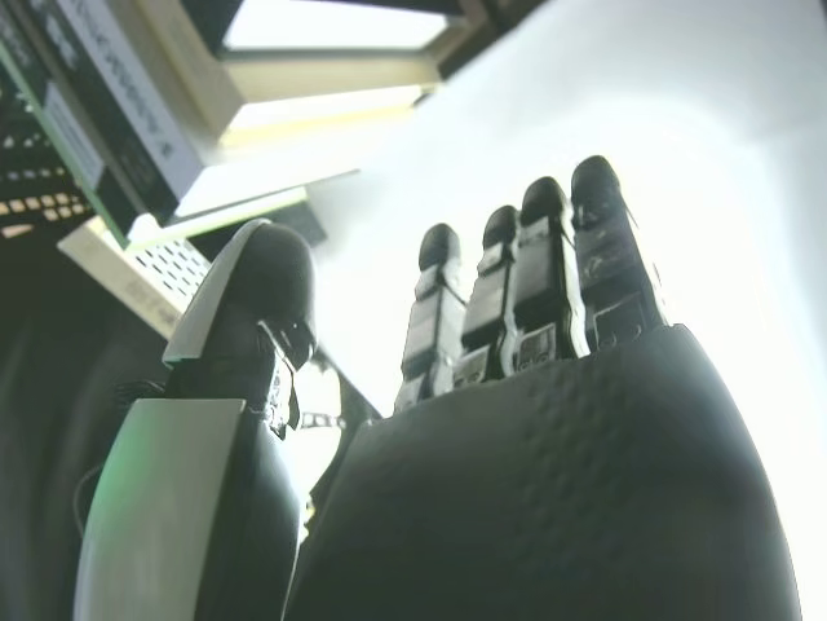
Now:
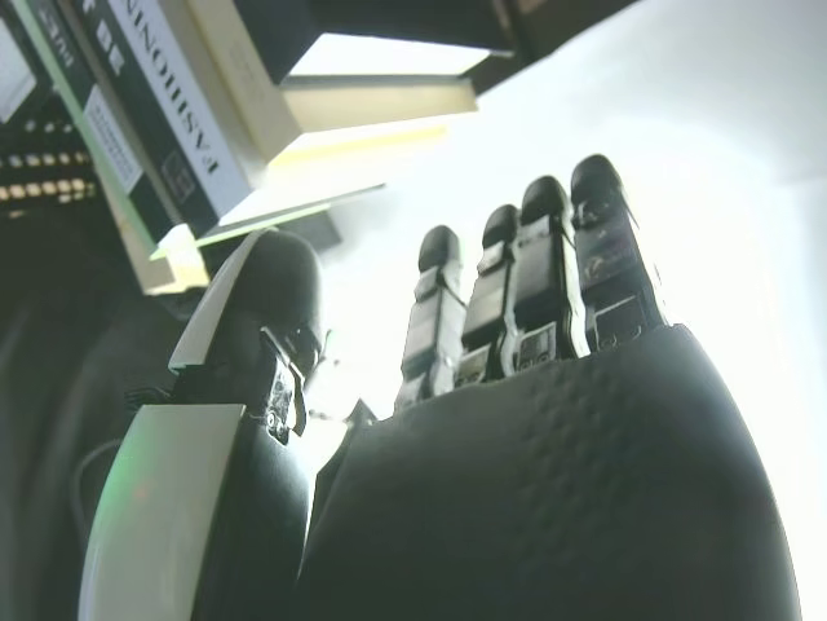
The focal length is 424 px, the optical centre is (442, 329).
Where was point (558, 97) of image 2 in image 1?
[531, 72]
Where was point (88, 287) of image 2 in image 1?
[85, 304]
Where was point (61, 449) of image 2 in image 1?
[68, 466]
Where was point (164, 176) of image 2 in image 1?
[125, 166]
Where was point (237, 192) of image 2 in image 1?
[190, 171]
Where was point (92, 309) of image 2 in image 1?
[90, 326]
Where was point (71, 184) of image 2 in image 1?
[55, 199]
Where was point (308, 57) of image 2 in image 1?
[243, 24]
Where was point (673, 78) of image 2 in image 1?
[644, 41]
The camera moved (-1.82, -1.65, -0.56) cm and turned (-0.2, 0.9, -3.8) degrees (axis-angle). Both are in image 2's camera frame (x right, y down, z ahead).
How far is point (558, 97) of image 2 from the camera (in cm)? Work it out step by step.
Same point in image 1: (531, 72)
Lens distortion: small
Corrected for the turn = (531, 72) rotated by (0.2, -0.9, 3.8) degrees = (541, 77)
Disparity in y = 77 - 97 = -20 px
Pixels from centre = 77 - 329 = -252 px
Depth = (focal length × move down - pixels from centre × move ahead) / disparity = (424 × (-1.65) - (-252) × (-0.56)) / (-20) = (-699.6 - 141.12) / (-20) = -840.72 / (-20) = 42.0 cm
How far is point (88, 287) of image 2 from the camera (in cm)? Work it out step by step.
Same point in image 1: (85, 304)
Lens distortion: small
Corrected for the turn = (85, 304) rotated by (0.2, -0.9, 3.8) degrees = (76, 278)
Disparity in x = 76 - 88 = -12 px
Pixels from centre = 76 - 442 = -366 px
Depth = (focal length × move right - pixels from centre × move ahead) / disparity = (424 × (-1.82) - (-366) × (-0.56)) / (-12) = (-771.68 - 204.96) / (-12) = -976.64 / (-12) = 81.4 cm
